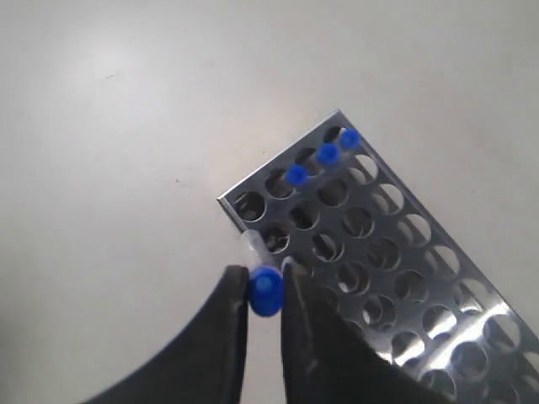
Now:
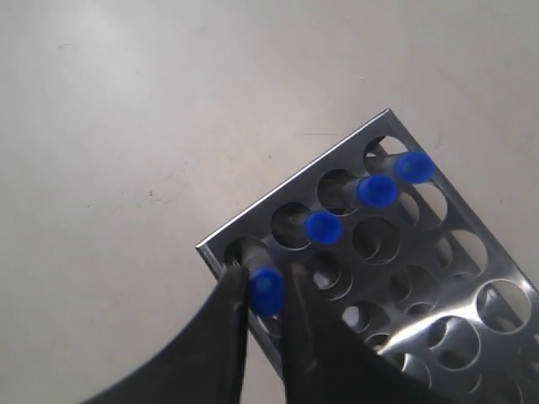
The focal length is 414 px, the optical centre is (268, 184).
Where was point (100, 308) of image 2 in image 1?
[141, 264]
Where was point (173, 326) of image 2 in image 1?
[195, 275]
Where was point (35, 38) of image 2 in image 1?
[88, 72]
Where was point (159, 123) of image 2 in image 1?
[182, 130]
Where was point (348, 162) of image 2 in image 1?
[313, 143]
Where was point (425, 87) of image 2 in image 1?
[372, 100]
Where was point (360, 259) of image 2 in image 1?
[323, 204]
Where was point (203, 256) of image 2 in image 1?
[222, 205]
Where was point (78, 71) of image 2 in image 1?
[121, 95]
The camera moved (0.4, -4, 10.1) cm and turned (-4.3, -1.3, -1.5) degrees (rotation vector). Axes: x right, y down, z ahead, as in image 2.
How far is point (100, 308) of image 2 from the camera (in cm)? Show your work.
Match in image 1: (141, 264)
Lens distortion: small
With the camera's turn undone = (141, 264) rotated by (4.3, 1.3, 1.5) degrees = (151, 229)
Shift in y = 229 − 308 = -79 px
Pixels from centre = 229 − 184 = 45 px
Depth = (focal length × move down − pixels from centre × move ahead) / shift = (414 × (-4) − 45 × 10.1) / (-79) = (-1656 − 454.5) / (-79) = -2110.5 / (-79) = 26.7 cm
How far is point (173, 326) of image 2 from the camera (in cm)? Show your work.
Match in image 1: (195, 275)
Lens distortion: small
With the camera's turn undone = (195, 275) rotated by (4.3, 1.3, 1.5) degrees = (204, 241)
Shift in y = 241 − 326 = -85 px
Pixels from centre = 241 − 184 = 57 px
Depth = (focal length × move down − pixels from centre × move ahead) / shift = (414 × (-4) − 57 × 10.1) / (-85) = (-1656 − 575.7) / (-85) = -2231.7 / (-85) = 26.3 cm
